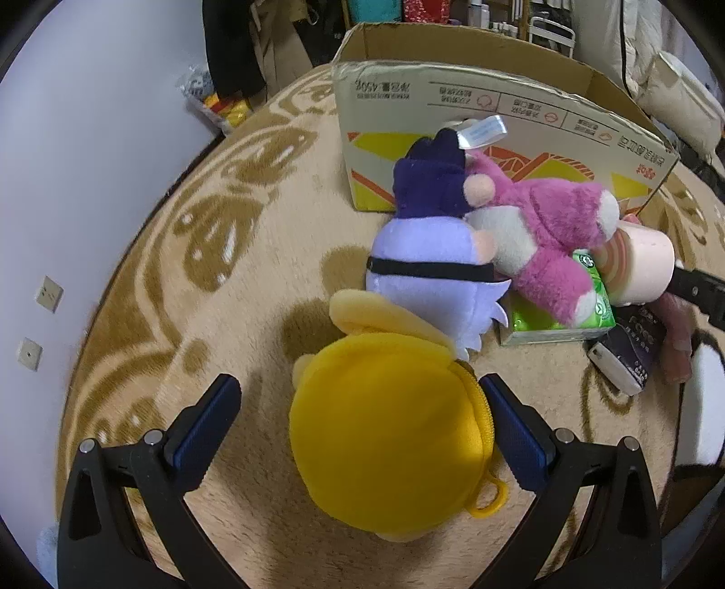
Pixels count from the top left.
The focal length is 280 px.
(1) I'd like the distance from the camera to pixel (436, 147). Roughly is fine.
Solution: 4 inches
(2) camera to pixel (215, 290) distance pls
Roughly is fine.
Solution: 7 inches
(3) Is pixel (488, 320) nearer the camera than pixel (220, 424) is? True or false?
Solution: false
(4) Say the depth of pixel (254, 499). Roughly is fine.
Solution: 4 inches
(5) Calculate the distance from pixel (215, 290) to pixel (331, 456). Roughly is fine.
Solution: 6 inches
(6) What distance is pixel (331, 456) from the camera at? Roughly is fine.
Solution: 3 inches
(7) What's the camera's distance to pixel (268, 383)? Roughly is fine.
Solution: 6 inches
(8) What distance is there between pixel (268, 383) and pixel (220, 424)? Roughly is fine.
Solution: 2 inches
